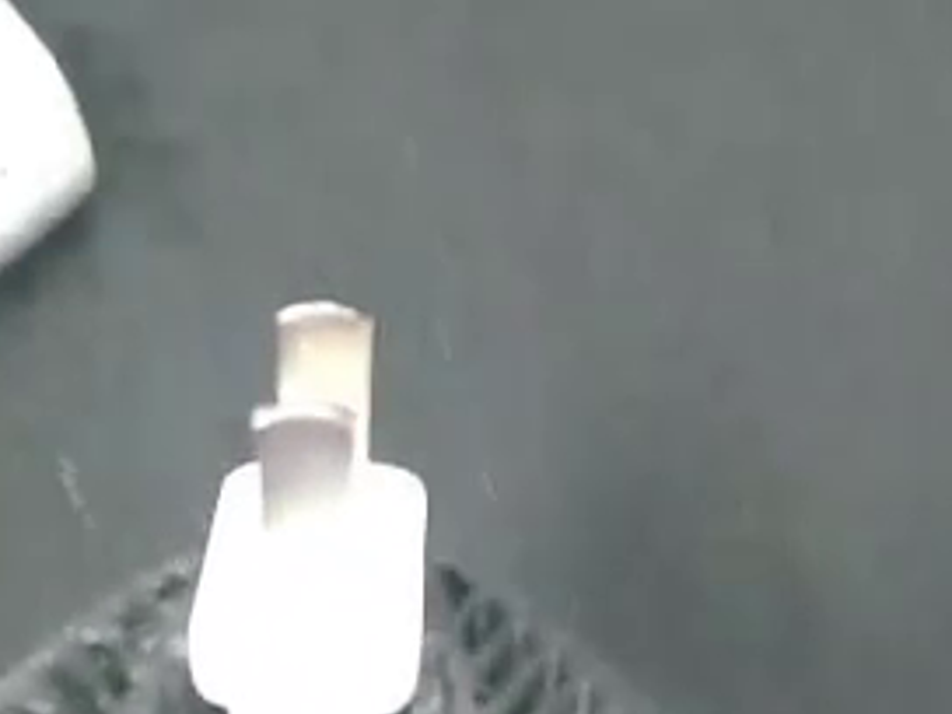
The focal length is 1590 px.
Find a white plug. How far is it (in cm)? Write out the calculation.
Pixel: (306, 624)
Endpoints: (189, 637), (416, 649)
Size in pixels = sqrt((416 - 189)**2 + (649 - 637)**2) = 227 px
True size ~ 1.6 cm
Depth = focal length * true size / size in pixels = 1590 * 1.6 / 227 = 11.2 cm
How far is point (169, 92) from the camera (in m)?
0.179
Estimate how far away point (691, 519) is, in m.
0.190
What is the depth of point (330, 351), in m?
0.109
